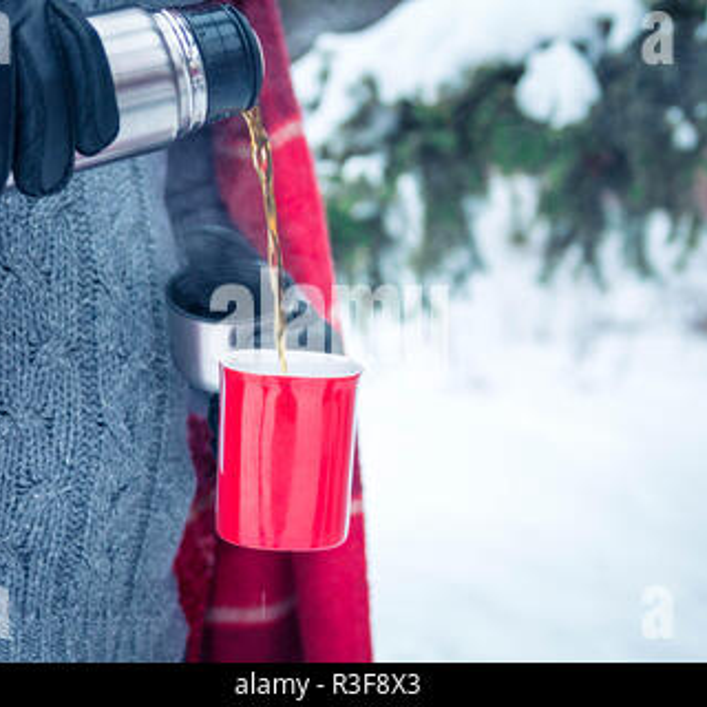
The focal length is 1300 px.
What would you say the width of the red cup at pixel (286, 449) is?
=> 71 mm.
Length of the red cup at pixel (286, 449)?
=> 105 mm.
